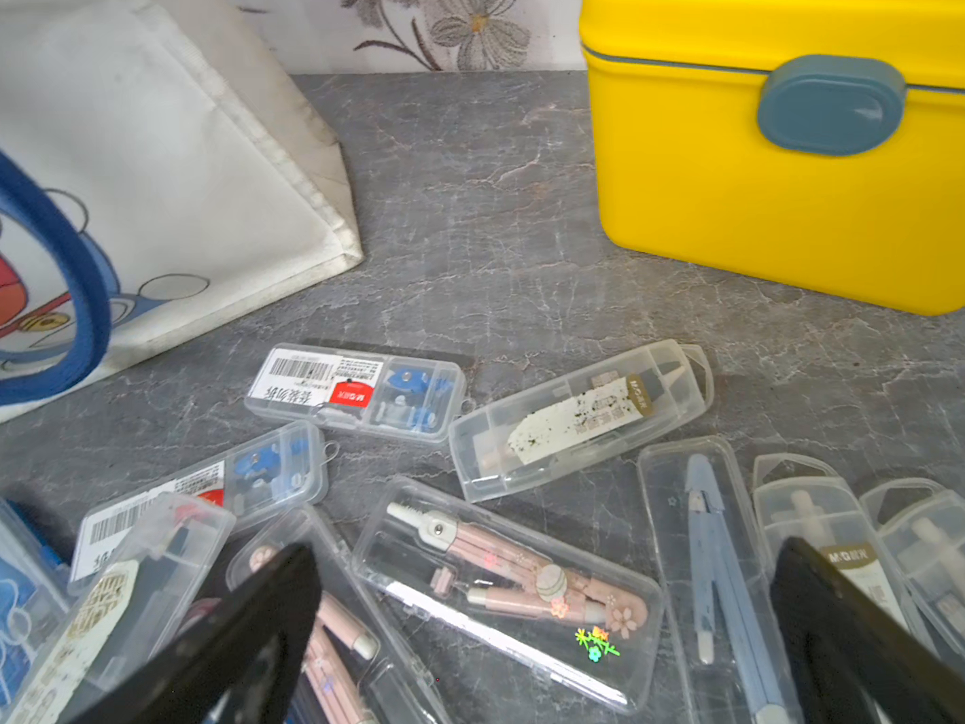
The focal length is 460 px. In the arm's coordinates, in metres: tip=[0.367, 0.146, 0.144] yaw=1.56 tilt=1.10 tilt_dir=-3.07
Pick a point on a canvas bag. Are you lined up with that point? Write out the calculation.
Canvas bag: pixel (62, 26)
Going straight down, the gripper lands at: (586, 624)
Offset right in the picture ≈ -0.187 m
Offset up in the picture ≈ 0.178 m
Picture right, in the arm's axes = (cos(yaw), sin(yaw)) = (cos(1.56), sin(1.56)) = (0.011, 1.000)
Picture up, in the arm's axes = (-sin(yaw), cos(yaw)) = (-1.000, 0.011)
Move = offset right × picture right + offset up × picture up = -0.187 × (0.011, 1.000) + 0.178 × (-1.000, 0.011) = (-0.180, -0.185) m
New position = tip + move = (0.367, 0.146) + (-0.180, -0.185) = (0.187, -0.039) m
Distance to move = √((-0.180)² + (-0.185)²) = 0.258 m
Lined up (within 0.02 m)? 0.258 ≥ 0.02, so no
